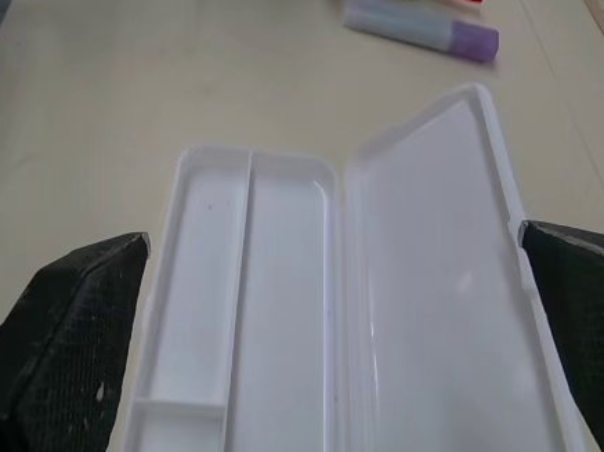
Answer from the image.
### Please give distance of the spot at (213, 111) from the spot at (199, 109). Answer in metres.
about 0.009 m

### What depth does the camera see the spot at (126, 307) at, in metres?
about 0.090 m

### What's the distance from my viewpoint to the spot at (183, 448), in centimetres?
about 22.9 cm

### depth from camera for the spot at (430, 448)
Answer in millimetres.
about 202 mm

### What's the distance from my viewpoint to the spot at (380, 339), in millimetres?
about 240 mm

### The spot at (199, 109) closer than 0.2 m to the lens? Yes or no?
no

